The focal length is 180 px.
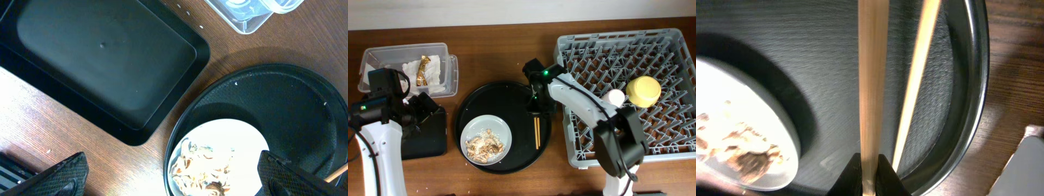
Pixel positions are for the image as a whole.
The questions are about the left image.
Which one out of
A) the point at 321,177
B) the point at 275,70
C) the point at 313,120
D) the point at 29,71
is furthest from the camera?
the point at 321,177

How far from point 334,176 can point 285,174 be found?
1.352 feet

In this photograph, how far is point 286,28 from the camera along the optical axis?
0.296 metres

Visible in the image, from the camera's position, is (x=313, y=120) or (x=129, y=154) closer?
(x=129, y=154)

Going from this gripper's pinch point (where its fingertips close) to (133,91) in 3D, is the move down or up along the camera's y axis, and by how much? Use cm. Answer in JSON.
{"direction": "up", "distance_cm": 4.5}

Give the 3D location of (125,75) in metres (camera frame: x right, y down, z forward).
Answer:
(-0.077, -0.037, 0.277)

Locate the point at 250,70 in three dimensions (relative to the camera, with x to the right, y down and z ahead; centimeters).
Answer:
(12.4, -4.7, 28.9)

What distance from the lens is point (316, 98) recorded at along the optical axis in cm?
32.6

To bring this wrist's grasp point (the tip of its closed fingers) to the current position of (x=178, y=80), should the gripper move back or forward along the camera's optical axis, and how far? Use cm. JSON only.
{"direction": "forward", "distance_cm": 19.4}

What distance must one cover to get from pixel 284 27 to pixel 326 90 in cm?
13.7

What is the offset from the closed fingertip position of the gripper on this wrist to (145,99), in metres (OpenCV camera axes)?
(-0.046, -0.032, 0.195)

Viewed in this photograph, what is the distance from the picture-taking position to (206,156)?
31.1 cm

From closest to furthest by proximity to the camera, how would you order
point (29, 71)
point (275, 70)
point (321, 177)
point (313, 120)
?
point (29, 71), point (275, 70), point (313, 120), point (321, 177)

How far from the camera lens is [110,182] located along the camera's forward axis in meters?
0.314

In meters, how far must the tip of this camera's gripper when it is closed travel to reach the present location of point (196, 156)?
0.226

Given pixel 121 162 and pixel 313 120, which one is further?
pixel 313 120

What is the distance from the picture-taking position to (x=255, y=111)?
318 mm

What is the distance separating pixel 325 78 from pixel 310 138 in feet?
0.390

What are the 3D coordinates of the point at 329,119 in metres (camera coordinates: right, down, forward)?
(0.299, 0.041, 0.338)

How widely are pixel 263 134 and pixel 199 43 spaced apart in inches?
8.11

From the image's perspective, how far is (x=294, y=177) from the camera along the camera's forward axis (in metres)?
0.067

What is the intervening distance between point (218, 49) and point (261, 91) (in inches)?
4.18

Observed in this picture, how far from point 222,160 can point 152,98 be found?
16.9 centimetres

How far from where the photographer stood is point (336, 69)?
0.324m

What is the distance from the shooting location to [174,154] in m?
0.296

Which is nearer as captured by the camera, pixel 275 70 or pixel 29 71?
pixel 29 71

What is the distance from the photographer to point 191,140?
30.3 centimetres
